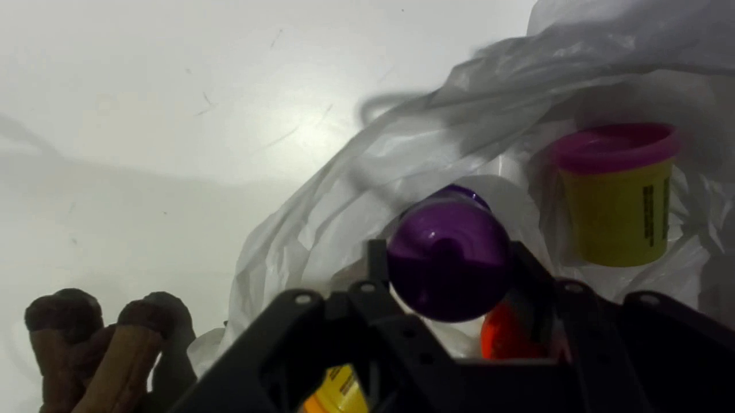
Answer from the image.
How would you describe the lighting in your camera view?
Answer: Dim and uneven, with shadows and glare
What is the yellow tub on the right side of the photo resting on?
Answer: The yellow tub is resting on a whitish plastic bag.
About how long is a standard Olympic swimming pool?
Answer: 50 meters
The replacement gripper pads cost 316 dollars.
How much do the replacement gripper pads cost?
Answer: 316 dollars
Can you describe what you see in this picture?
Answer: Your black gripper is holding a round purple object over a whitish plastic bag with small colorful tubs on it, all on a white surface, with a brown object at the lower left.
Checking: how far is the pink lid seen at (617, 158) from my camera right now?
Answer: 17.0 cm
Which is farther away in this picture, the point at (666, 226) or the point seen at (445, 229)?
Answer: the point at (666, 226)
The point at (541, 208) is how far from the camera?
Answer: 21.9 cm
